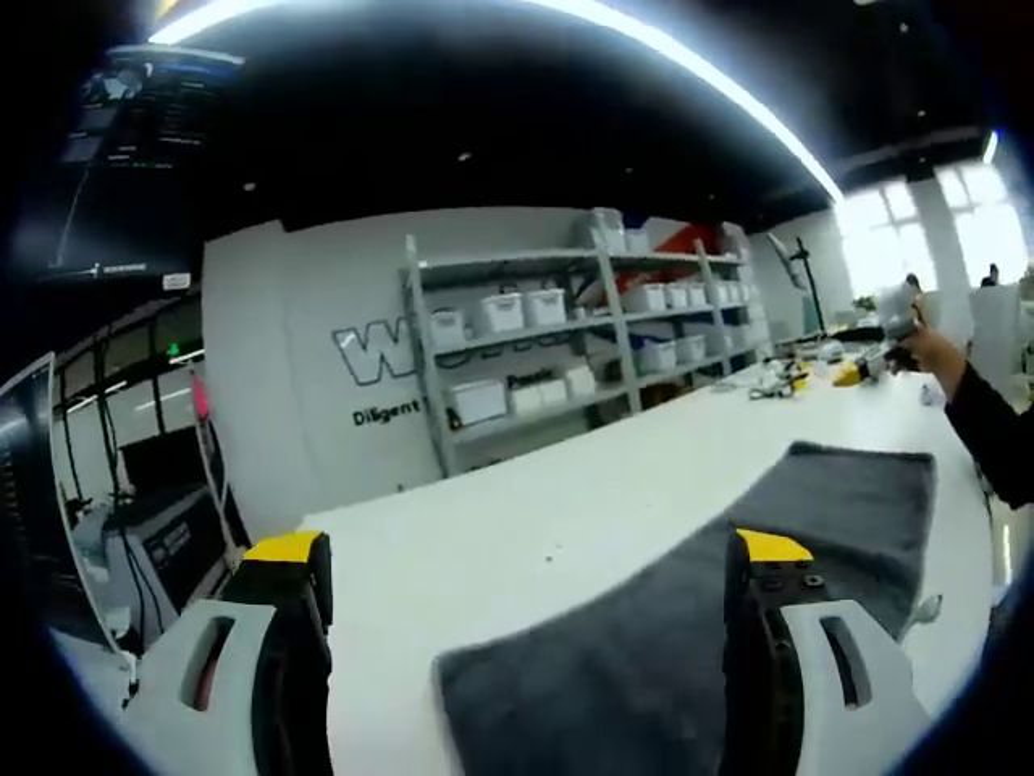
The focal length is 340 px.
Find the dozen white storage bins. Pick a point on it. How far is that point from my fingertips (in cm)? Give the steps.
Where the fingertips would meet: at (515, 518), depth ≈ 12.4 cm
Dozen white storage bins: at (501, 312), depth ≈ 219.4 cm
Forward = object depth - fingertip depth = 219.4 - 12.4 = 207.0 cm
Right of the fingertips ≈ -13.4 cm
Down from the fingertips ≈ -52.8 cm
Total distance = sqrt(forward^2 + right^2 + down^2) = sqrt(207.0^2 + (-13.4)^2 + (-52.8)^2) = 214.0 cm
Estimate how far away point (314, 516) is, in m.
0.796
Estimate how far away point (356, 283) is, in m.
2.417
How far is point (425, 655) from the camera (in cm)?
27.6
